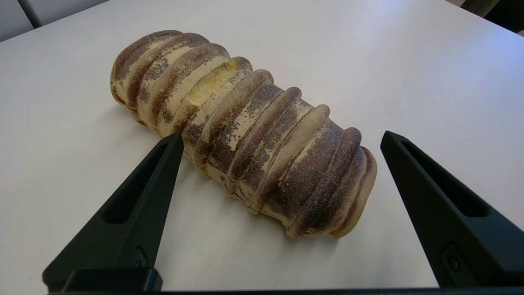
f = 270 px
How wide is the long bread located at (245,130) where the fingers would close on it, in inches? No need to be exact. 2
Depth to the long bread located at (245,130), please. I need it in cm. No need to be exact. 12
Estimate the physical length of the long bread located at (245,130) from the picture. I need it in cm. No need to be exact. 15
